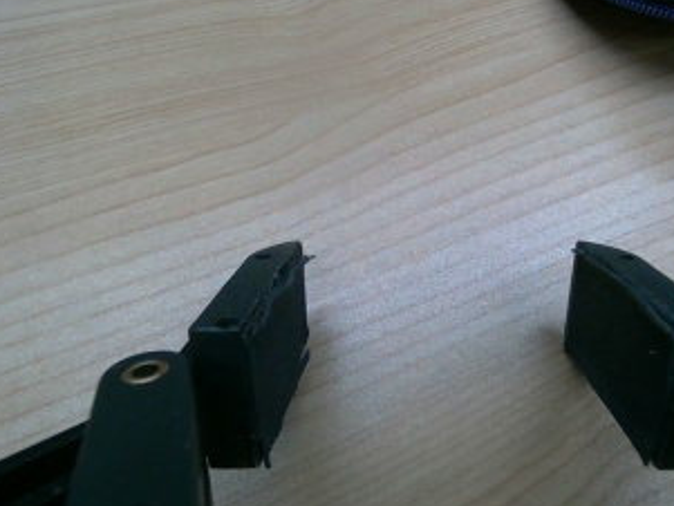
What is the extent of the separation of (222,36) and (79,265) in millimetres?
88

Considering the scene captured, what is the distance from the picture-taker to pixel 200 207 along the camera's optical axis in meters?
0.131

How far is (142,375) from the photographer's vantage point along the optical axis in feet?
0.223

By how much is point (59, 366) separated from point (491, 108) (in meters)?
0.128

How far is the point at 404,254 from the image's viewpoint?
0.118 m

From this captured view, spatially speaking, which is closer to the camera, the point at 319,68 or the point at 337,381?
the point at 337,381

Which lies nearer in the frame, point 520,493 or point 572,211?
point 520,493

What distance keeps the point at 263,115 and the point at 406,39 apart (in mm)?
55

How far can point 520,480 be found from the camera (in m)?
0.091

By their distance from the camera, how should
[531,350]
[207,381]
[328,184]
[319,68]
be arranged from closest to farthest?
[207,381] → [531,350] → [328,184] → [319,68]

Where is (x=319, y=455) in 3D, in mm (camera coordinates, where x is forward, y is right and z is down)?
(97, -3, 40)

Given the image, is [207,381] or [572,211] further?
[572,211]

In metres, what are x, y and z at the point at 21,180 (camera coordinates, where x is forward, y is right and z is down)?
(0.141, -0.085, -0.020)

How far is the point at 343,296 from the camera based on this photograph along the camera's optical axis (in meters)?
0.114

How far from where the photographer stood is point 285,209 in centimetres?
12.8

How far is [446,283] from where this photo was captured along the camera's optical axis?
0.113m

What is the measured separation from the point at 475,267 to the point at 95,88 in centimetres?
12.8

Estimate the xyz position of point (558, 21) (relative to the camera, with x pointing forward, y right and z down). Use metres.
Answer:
(0.156, 0.075, -0.079)

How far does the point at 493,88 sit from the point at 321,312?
0.087 m

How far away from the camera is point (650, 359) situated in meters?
0.064

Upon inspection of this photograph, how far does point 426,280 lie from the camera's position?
0.114m

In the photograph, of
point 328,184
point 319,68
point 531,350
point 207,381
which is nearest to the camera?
point 207,381
